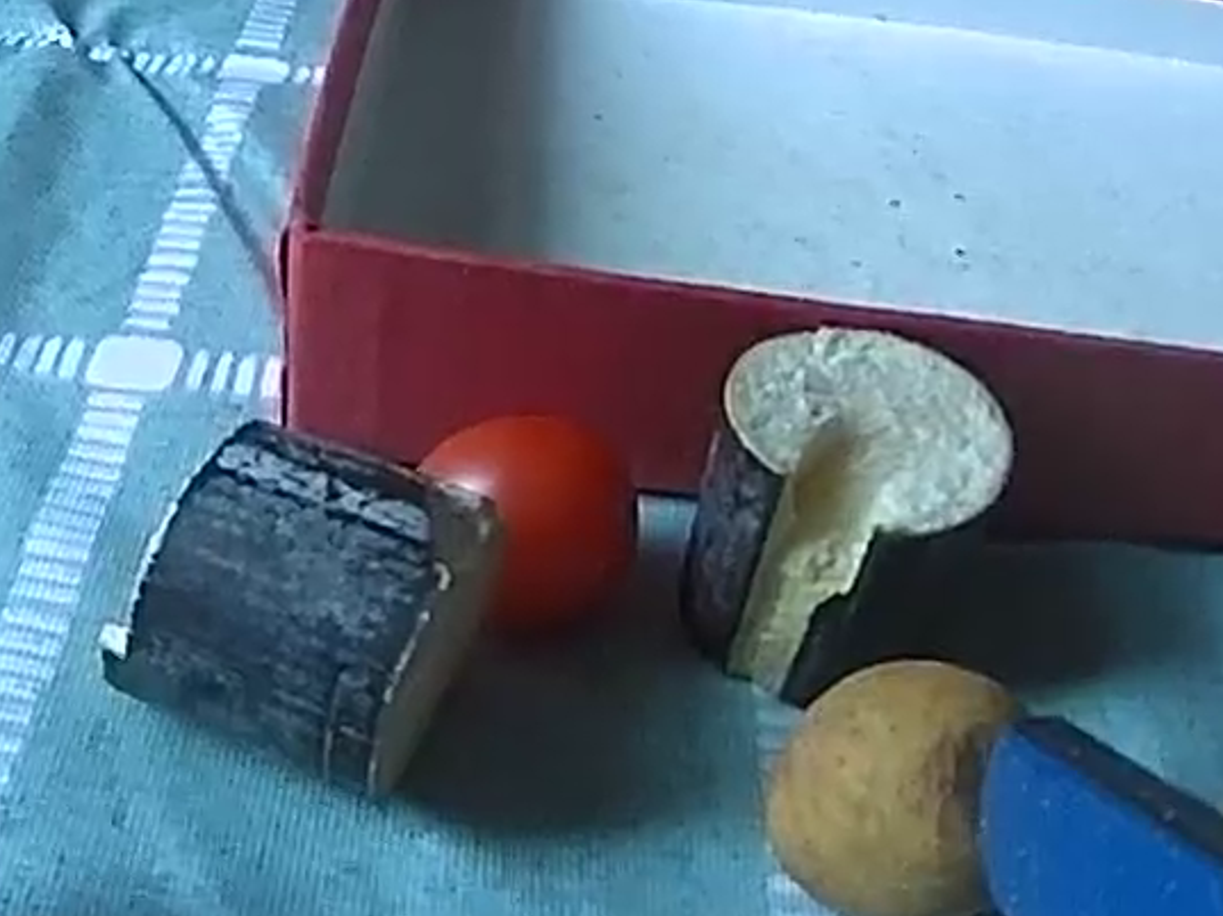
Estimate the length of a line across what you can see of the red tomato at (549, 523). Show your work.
Physical size ≈ 2.4 cm
Opposite edges: (501, 417), (589, 612)
Size in the image = √((589 − 501)² + (612 − 417)²) = 214 px
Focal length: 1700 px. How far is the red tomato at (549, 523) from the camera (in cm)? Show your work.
Depth = focal length × physical size / size in the image = 1700 × 2.4 / 214 = 19.1 cm
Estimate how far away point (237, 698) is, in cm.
16.6
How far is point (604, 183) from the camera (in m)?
0.289
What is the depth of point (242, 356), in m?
0.241
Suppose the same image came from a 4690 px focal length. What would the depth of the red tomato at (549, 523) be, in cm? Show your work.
Depth = focal length × physical size / size in the image = 4690 × 2.4 / 214 = 52.6 cm
